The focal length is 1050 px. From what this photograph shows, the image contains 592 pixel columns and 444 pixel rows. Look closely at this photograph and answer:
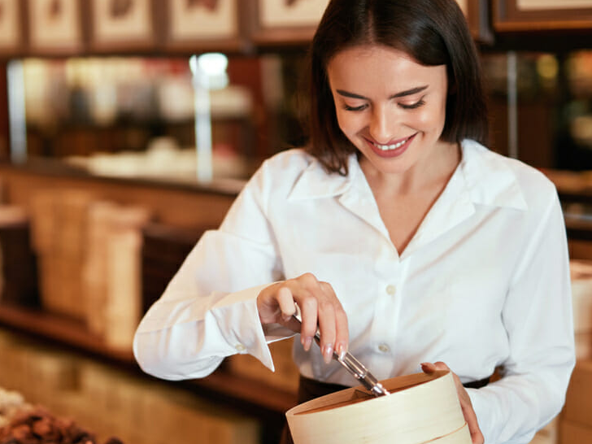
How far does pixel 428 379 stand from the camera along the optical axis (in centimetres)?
137

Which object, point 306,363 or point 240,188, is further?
point 240,188

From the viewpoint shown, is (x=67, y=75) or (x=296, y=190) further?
(x=67, y=75)

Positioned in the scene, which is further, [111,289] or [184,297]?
[111,289]

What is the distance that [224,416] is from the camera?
2.97m

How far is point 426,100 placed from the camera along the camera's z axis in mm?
1422

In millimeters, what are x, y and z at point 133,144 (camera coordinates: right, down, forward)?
(-1185, -569, 7640)

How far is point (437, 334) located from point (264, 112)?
6.40 meters

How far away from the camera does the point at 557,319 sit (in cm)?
153

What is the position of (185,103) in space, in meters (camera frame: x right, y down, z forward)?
(-0.81, -0.87, 7.68)

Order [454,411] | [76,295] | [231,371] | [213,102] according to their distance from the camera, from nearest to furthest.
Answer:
[454,411] < [231,371] < [76,295] < [213,102]

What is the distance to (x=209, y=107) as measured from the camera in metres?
7.61

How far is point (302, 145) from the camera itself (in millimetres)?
1753

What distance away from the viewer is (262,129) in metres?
7.80

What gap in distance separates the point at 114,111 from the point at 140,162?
3115 millimetres

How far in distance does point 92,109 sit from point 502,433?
6541 mm

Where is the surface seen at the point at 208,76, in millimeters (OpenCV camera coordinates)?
(-658, -1095, 7916)

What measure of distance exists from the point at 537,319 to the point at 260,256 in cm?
42

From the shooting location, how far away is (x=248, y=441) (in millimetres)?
2925

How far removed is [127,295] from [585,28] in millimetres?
1682

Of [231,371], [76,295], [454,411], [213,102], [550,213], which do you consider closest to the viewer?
[454,411]

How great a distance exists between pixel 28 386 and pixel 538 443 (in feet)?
6.87

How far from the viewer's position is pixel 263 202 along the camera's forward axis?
1.63 m
